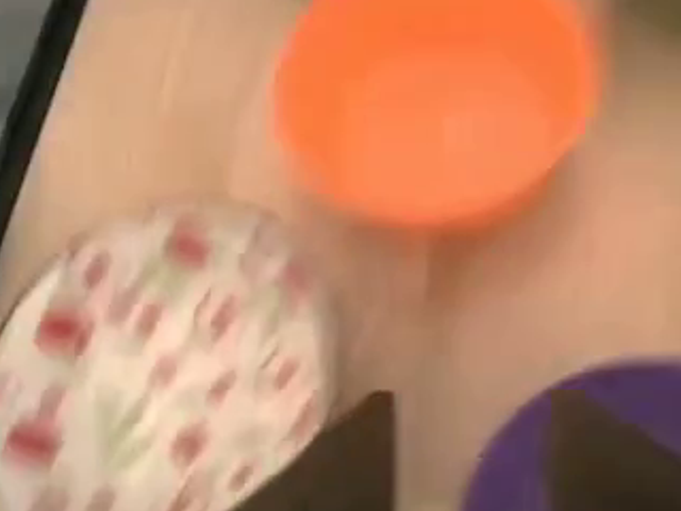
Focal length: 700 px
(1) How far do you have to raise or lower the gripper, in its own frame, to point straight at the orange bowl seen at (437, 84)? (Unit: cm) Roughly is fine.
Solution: 4 up
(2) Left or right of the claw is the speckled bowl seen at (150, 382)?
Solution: left
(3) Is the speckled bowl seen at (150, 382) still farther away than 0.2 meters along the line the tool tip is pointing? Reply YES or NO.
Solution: NO
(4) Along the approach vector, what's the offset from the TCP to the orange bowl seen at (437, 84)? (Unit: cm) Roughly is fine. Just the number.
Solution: 21
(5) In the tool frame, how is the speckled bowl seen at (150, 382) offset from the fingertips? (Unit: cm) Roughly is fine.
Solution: 10 to the left; 6 down; 12 forward
